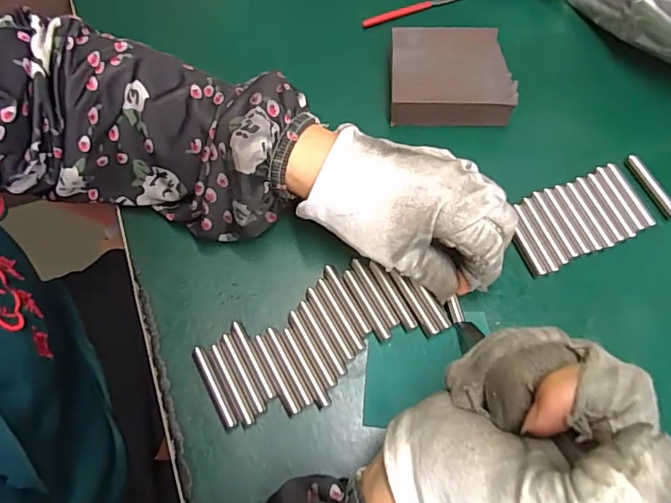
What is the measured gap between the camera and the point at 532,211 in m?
0.302

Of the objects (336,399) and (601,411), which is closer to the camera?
(601,411)

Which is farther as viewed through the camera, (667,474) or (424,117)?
(424,117)

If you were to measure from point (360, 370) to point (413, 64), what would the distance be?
208 mm

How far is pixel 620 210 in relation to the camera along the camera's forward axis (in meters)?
0.301

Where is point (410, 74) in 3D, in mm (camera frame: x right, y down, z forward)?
(51, -121, 327)

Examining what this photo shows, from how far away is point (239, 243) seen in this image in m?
0.304

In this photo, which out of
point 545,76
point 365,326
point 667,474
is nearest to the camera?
point 667,474

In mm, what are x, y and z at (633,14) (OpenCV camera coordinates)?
(207, -165, 335)

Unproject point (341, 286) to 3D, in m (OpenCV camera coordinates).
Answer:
(0.004, 0.021, 0.283)

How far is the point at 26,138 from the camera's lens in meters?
0.267

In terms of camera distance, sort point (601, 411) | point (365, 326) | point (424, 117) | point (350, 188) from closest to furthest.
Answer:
1. point (601, 411)
2. point (350, 188)
3. point (365, 326)
4. point (424, 117)

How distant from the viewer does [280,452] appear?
0.831ft

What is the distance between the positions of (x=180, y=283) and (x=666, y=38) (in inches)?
14.03

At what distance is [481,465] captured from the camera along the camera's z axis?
15.2 centimetres

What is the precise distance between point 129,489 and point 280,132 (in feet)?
0.962

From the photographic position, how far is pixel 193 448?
252 millimetres

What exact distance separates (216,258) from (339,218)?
9.3 cm

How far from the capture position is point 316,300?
28.2 centimetres

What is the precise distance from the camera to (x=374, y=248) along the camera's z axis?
256 millimetres

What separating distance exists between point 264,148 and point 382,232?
0.075 m

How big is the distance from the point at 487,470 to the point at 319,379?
126 mm

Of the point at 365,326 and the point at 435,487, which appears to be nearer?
the point at 435,487
